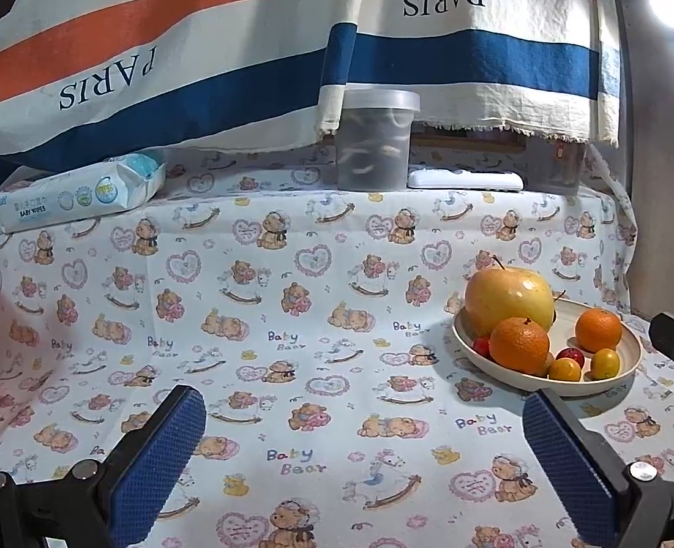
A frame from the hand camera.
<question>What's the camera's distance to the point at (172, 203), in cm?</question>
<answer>35.3 cm</answer>
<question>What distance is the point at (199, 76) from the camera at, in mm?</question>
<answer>330 mm</answer>
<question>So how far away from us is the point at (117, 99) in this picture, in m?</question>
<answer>0.320 m</answer>
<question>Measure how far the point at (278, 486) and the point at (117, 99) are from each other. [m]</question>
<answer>0.389 m</answer>
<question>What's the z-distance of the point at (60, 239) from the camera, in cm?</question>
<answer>32.2 cm</answer>
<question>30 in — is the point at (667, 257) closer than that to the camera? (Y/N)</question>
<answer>Y</answer>
